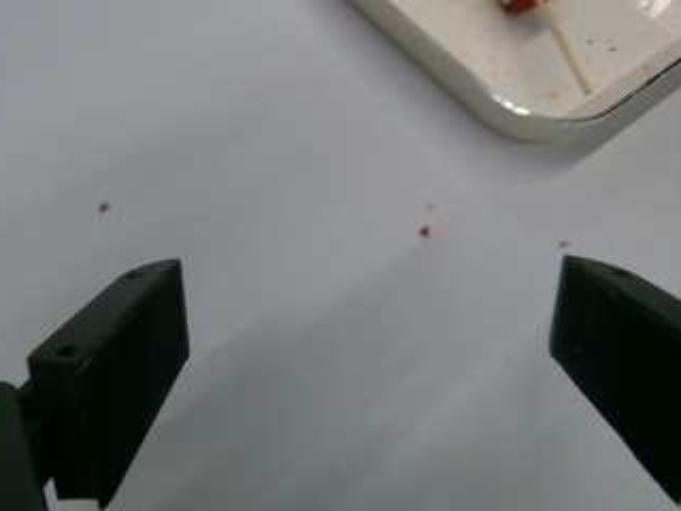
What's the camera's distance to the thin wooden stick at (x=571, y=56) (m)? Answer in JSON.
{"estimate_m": 0.192}
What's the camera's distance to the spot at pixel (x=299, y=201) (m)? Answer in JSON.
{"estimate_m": 0.150}
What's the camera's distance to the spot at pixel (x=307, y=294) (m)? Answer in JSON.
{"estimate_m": 0.136}
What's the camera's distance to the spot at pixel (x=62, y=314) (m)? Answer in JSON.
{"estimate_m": 0.124}
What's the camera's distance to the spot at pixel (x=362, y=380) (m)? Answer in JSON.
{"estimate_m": 0.127}
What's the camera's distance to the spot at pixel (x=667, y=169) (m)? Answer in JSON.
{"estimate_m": 0.175}
